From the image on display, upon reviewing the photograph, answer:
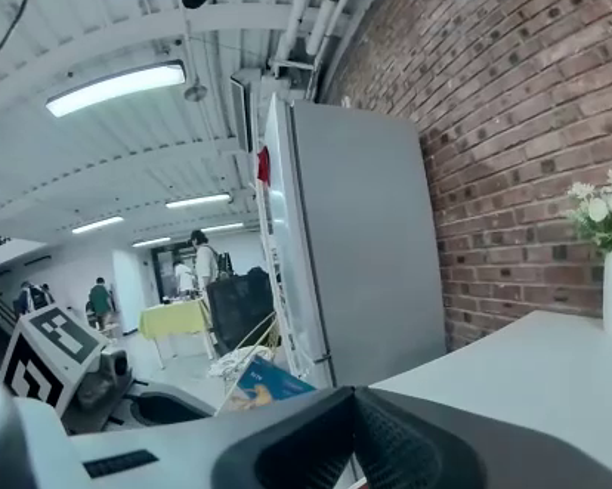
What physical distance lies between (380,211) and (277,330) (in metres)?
0.956

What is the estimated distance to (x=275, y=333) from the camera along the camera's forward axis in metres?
1.326

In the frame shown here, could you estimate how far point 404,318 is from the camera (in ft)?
2.265

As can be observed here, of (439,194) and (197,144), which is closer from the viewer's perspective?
(439,194)

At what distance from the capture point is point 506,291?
1.697 ft

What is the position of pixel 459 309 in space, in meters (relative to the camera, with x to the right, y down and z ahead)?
(0.595, 0.245, 0.723)

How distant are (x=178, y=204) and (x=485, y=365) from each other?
494.9 cm

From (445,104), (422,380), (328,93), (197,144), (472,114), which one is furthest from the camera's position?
(197,144)

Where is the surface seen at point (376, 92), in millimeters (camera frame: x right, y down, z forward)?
(354, -887, 1158)

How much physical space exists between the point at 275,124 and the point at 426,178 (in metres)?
0.620

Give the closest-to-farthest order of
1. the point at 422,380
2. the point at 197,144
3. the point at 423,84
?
1. the point at 422,380
2. the point at 423,84
3. the point at 197,144

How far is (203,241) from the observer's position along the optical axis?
300.5cm

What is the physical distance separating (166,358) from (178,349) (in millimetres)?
246

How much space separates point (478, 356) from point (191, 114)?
3.343 metres

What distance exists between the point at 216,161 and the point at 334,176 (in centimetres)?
372.6

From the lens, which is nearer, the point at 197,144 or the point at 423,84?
the point at 423,84

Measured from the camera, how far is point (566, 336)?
0.798ft

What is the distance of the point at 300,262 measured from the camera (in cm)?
64.6

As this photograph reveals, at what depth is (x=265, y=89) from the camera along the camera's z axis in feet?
6.330

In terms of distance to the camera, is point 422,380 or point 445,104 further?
point 445,104

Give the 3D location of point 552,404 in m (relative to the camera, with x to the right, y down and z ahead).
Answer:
(0.312, 0.201, 0.134)

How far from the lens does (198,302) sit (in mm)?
2577

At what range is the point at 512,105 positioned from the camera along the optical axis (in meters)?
0.443
